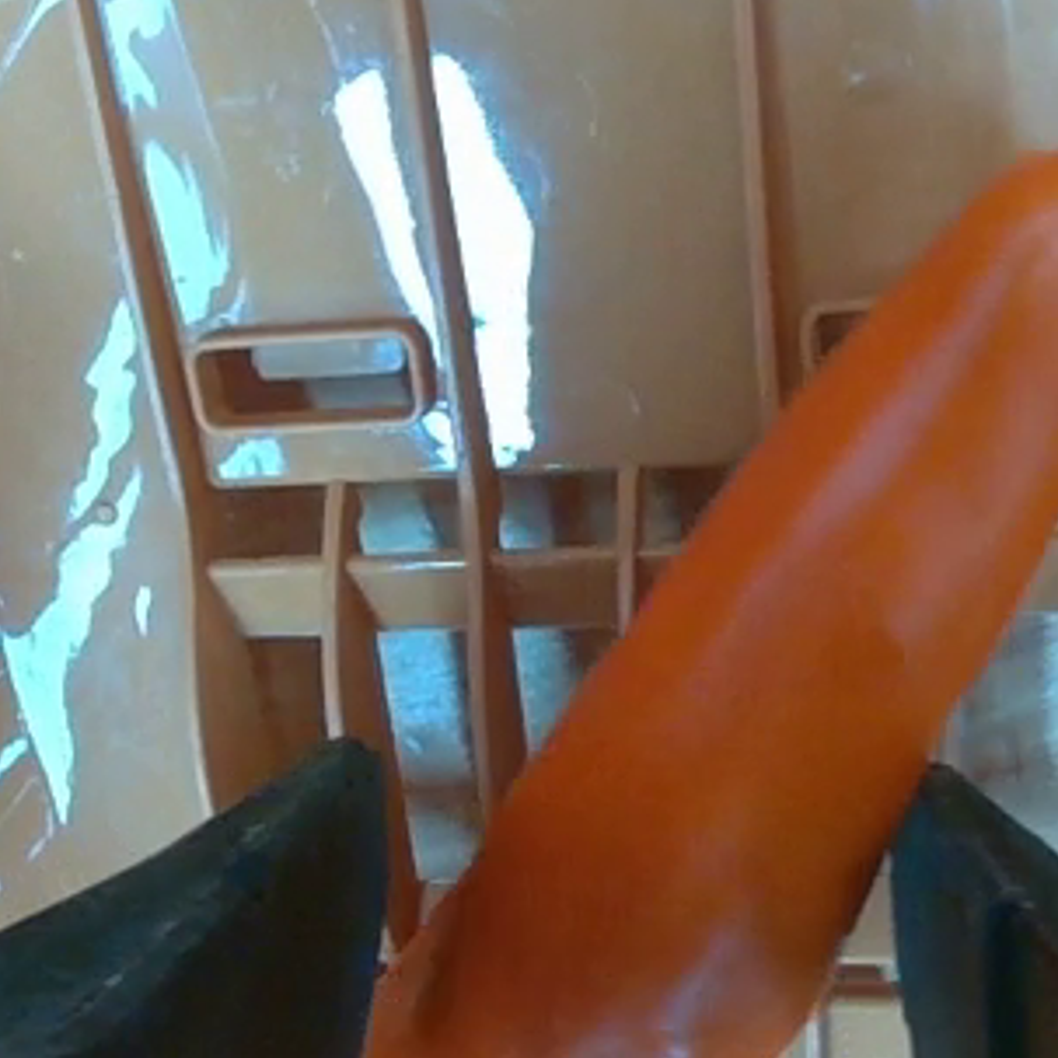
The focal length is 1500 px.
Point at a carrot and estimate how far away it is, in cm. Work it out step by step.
Pixel: (602, 993)
Edge pixels: (563, 724), (861, 900)
Apparent size = √((861 − 563)² + (900 − 724)²) = 346 px
Physical size ≈ 3.0 cm
Depth = focal length × physical size ÷ apparent size = 1500 × 3.0 ÷ 346 = 13.0 cm
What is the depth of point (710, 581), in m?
0.125
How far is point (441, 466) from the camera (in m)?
0.155
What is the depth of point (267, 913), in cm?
10.7
